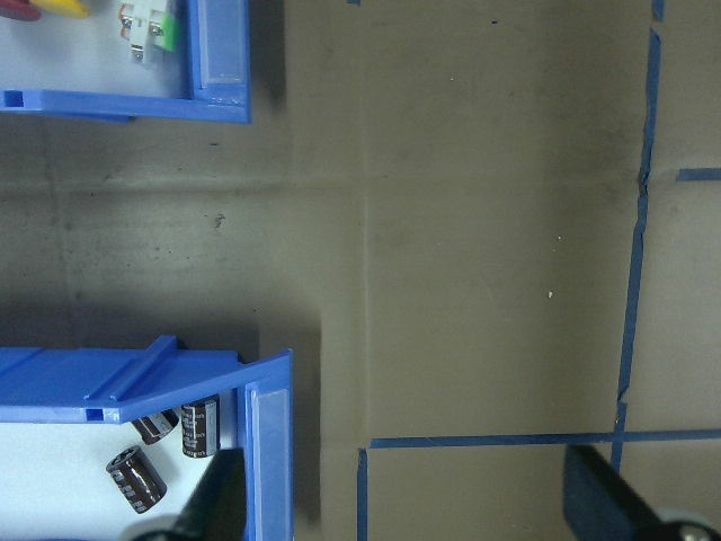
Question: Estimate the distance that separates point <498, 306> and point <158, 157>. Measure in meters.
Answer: 0.307 m

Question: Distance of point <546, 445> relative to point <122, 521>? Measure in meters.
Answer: 0.388 m

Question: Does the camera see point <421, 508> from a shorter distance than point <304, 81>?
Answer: no

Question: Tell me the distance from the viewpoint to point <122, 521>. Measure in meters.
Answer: 0.463 m

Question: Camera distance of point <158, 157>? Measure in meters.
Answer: 0.419 m

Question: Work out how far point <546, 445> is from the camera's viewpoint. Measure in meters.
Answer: 0.474 m

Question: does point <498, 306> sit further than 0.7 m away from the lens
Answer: no

